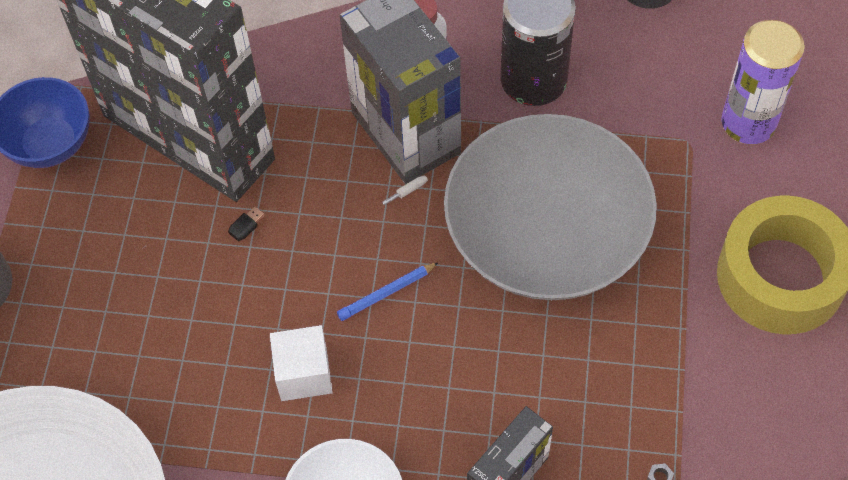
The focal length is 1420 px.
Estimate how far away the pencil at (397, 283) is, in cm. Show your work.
Real span: about 10.3 cm
Opposite edges: (338, 316), (435, 263)
Apparent span = sqrt((435 - 338)^2 + (316 - 263)^2) = 111 px
Depth = focal length * real span / apparent span = 1420 * 10.3 / 111 = 131.8 cm
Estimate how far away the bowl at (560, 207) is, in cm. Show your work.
Real span: about 18.9 cm
Opposite edges: (444, 207), (655, 207)
Apparent span = 655 - 444 = 211 px
Depth = focal length * real span / apparent span = 1420 * 18.9 / 211 = 127.2 cm
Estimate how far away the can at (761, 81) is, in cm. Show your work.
Real span: about 5.2 cm
Opposite edges: (734, 72), (788, 91)
Apparent span = sqrt((788 - 734)^2 + (91 - 72)^2) = 57 px
Depth = focal length * real span / apparent span = 1420 * 5.2 / 57 = 129.5 cm
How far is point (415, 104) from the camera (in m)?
1.247
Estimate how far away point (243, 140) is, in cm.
129.1
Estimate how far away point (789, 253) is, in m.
1.311
